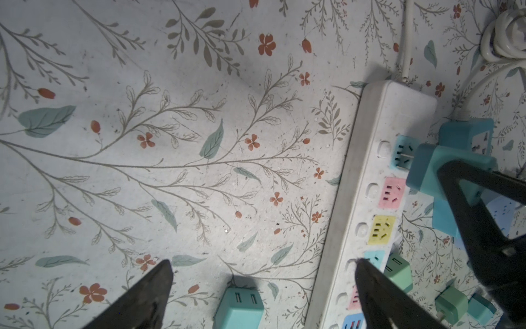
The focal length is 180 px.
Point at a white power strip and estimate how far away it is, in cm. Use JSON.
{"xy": [395, 110], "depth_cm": 18.1}
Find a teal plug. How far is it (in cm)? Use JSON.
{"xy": [240, 311], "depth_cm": 18.1}
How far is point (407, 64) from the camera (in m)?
0.207
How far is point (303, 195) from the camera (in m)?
0.206
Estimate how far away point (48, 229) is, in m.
0.140
